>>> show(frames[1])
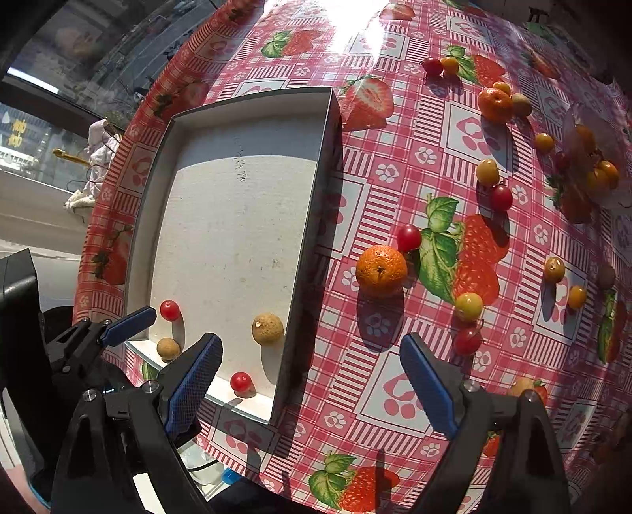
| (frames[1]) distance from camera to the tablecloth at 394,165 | 18.4 centimeters |
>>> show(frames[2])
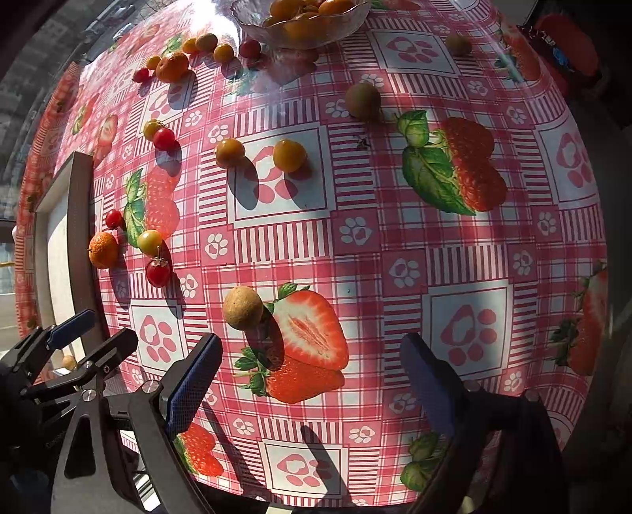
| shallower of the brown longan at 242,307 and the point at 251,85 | The brown longan at 242,307 |
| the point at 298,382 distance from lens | 15.8 centimeters |
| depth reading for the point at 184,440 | 18.0 centimeters |
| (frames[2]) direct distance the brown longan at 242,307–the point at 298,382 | 6.8 centimeters |
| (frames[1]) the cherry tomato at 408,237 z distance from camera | 16.3 centimeters |
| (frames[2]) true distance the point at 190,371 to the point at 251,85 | 21.3 centimeters |
